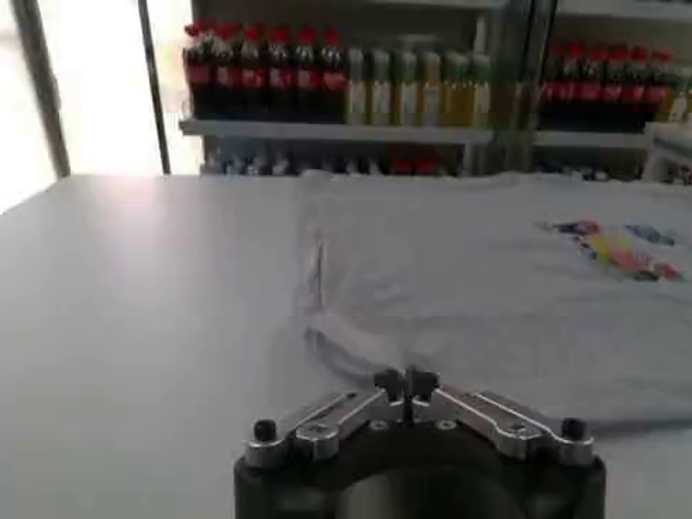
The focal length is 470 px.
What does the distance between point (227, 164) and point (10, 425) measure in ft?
4.322

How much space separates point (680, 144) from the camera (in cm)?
109.1

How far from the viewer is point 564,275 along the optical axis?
39.3 cm

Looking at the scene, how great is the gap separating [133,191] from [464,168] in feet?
3.789

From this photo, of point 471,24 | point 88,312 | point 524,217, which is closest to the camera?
point 88,312

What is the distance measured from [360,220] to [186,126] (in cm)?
99.1

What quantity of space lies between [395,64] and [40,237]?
1109 millimetres

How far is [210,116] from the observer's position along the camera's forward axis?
4.324 ft

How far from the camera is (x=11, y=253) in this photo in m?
0.408

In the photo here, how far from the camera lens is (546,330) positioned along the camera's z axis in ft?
1.037

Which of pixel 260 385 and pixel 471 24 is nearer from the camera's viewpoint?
pixel 260 385

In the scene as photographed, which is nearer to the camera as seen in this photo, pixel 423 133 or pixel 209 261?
pixel 209 261

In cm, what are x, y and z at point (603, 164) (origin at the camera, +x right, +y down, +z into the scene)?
(90.5, -33.4, 157.1)

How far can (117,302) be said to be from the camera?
341 millimetres

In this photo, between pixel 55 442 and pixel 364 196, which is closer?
pixel 55 442

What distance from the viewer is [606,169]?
1.537m

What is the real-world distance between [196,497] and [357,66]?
4.120ft

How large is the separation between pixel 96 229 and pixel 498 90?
1176mm

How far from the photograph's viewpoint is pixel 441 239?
0.456 m

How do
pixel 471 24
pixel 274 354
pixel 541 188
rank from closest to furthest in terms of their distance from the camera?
pixel 274 354 → pixel 541 188 → pixel 471 24

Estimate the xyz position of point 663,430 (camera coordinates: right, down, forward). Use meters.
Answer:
(0.171, 0.092, 0.237)

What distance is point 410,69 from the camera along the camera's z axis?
1295 mm

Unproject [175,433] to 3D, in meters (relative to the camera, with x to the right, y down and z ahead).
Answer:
(-0.084, 0.086, 0.233)
